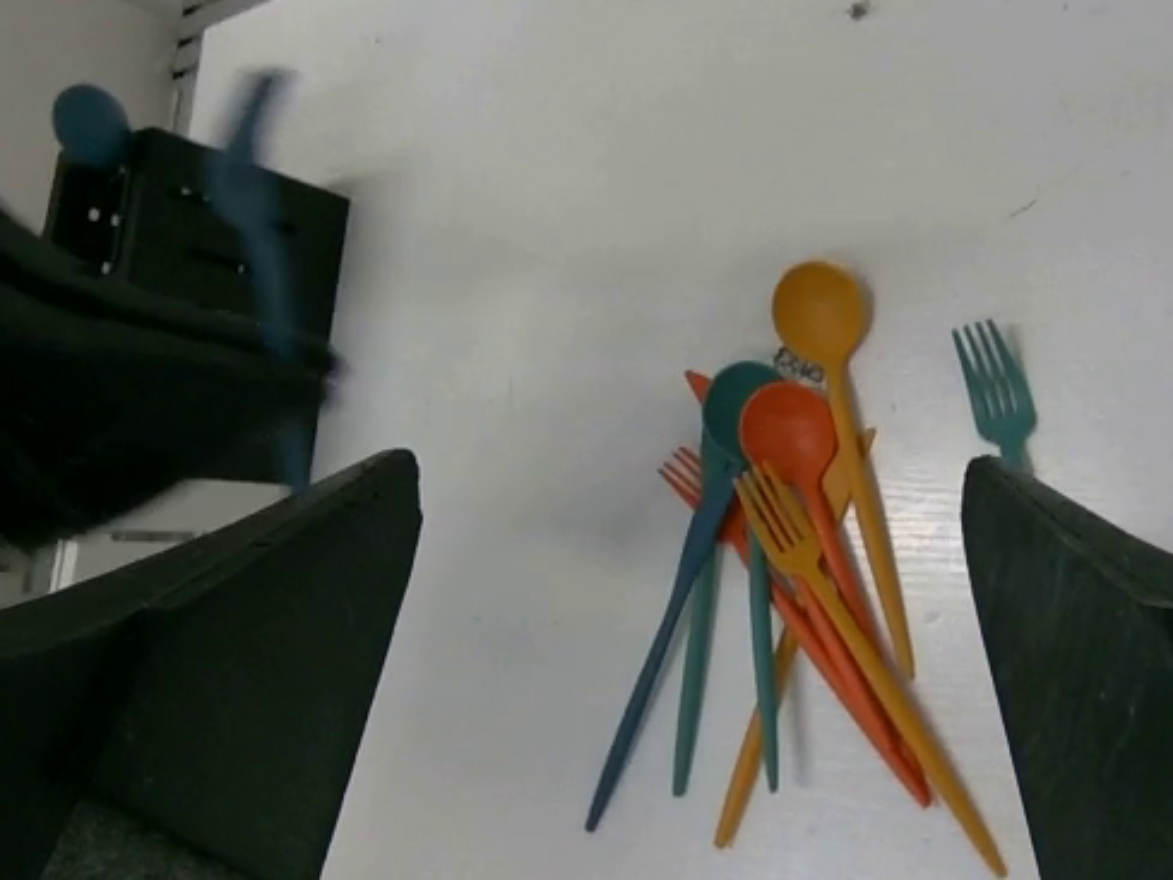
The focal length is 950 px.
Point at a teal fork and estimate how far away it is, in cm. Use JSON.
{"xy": [993, 373], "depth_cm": 37.3}
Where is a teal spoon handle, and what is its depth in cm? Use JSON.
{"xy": [758, 554], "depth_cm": 40.2}
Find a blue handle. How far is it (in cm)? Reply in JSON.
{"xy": [715, 503], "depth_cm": 41.8}
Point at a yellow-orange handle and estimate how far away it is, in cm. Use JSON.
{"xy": [876, 672], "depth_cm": 36.9}
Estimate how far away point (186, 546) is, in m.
0.103
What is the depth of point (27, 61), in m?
0.728
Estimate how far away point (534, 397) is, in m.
0.500
